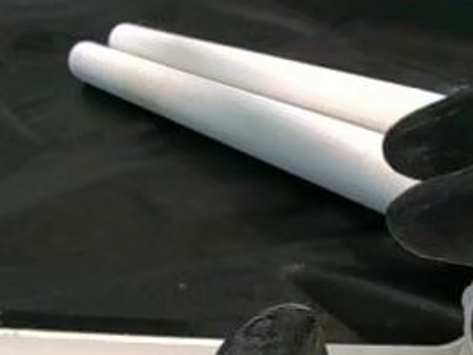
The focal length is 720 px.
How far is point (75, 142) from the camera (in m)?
0.356
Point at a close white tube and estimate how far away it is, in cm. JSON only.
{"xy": [332, 154], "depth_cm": 30.7}
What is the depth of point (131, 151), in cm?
35.0
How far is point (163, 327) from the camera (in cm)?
25.9
